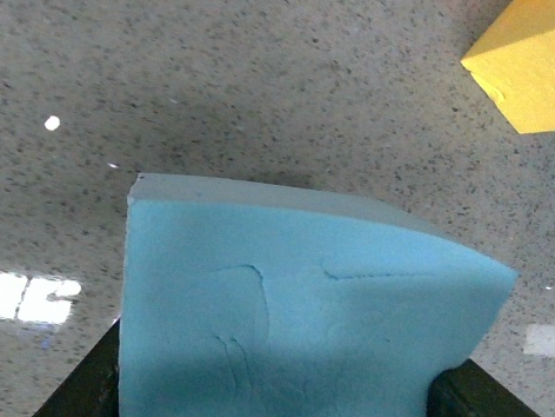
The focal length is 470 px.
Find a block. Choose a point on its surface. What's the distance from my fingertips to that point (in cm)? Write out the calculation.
Where the fingertips would meet: at (267, 315), depth ≈ 10.2 cm
Block: at (295, 317), depth ≈ 7.3 cm
Forward = object depth − fingertip depth = 7.3 − 10.2 = -2.9 cm
Right of the fingertips ≈ 0.1 cm
Down from the fingertips ≈ -0.5 cm
Distance = √(forward² + right² + down²) = √((-2.9)² + 0.1² + (-0.5)²) = 2.9 cm
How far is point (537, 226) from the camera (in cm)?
28.0
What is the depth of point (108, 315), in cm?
23.2
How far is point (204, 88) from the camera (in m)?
0.234
